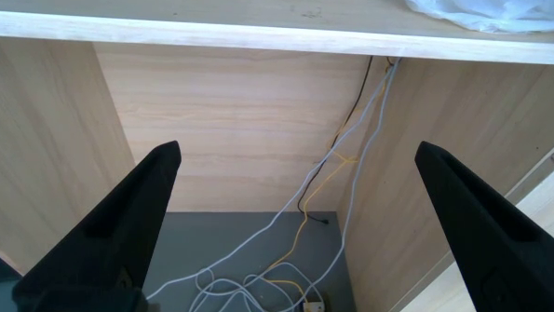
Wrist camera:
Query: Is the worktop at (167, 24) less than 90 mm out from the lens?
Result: no
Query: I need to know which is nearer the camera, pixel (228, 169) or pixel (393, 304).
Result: pixel (393, 304)
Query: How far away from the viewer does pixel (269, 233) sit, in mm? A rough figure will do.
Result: 1159
